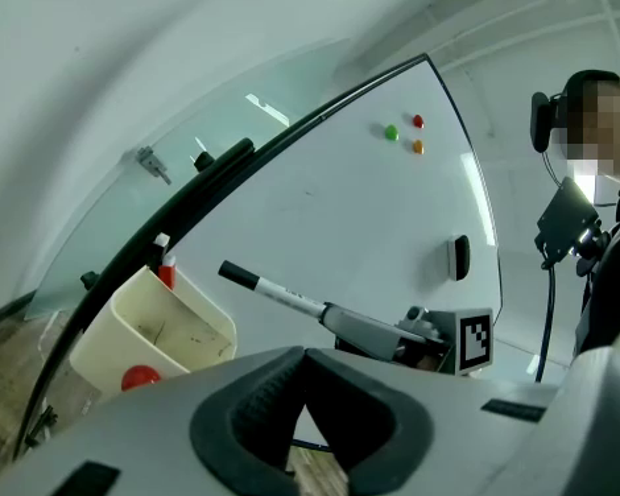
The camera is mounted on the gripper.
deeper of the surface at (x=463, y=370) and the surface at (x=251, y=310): surface at (x=251, y=310)
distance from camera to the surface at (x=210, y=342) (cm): 18
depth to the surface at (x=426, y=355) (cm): 16
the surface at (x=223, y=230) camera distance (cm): 22
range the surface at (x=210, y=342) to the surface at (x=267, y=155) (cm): 22
